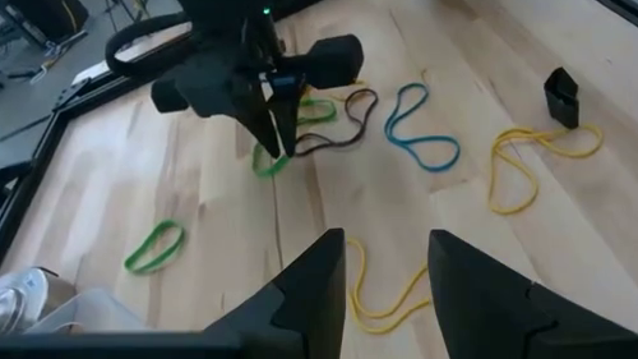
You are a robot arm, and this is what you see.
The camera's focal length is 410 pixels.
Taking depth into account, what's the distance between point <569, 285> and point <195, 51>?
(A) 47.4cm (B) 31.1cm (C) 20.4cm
B
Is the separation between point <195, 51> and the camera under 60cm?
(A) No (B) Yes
B
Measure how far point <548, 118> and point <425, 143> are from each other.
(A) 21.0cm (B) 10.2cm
B
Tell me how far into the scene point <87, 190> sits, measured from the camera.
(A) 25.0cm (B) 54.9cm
B
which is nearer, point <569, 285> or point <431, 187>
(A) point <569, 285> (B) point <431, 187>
A
